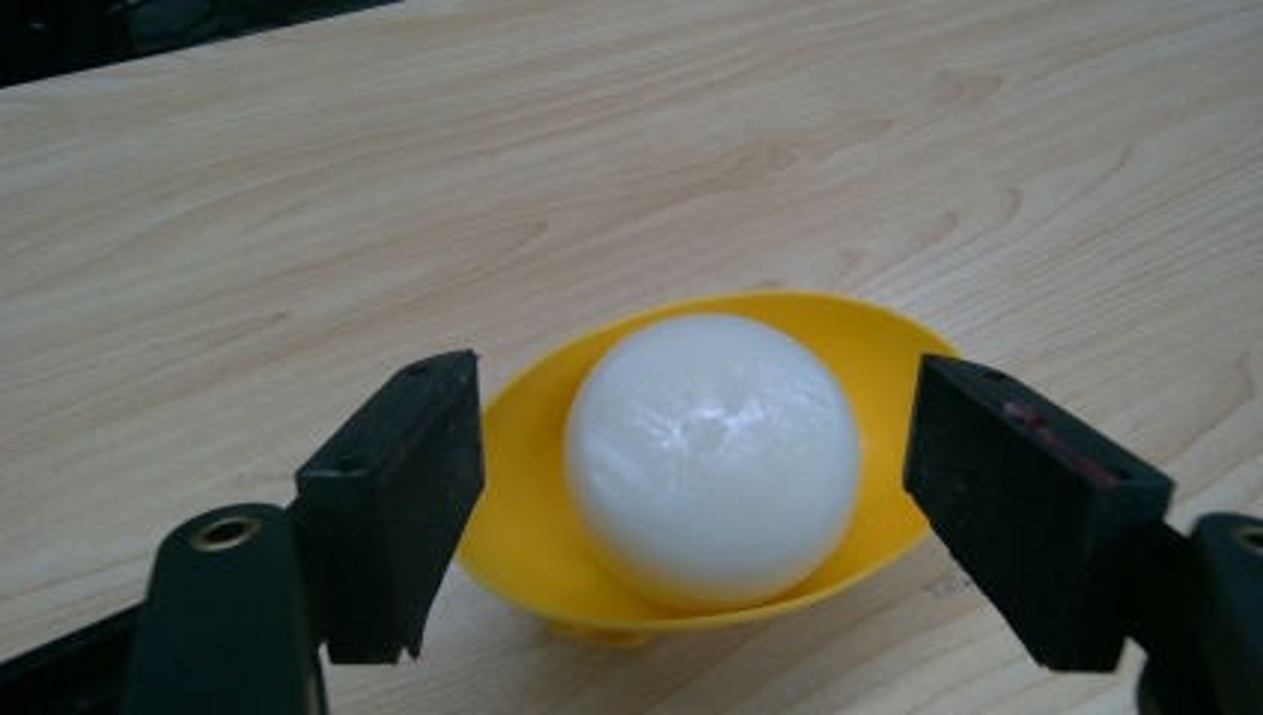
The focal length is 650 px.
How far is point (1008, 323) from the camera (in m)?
0.23
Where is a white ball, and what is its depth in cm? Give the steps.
Location: (713, 439)
Opposite edges: (713, 317), (713, 609)
Size in the image = 609 - 317 = 292 px
Actual size ≈ 6.4 cm
Distance = focal length * actual size / size in the image = 650 * 6.4 / 292 = 14.2 cm
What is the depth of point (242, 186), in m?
0.26
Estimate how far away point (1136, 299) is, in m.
0.24
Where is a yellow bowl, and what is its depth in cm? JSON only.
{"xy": [522, 555], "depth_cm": 14.5}
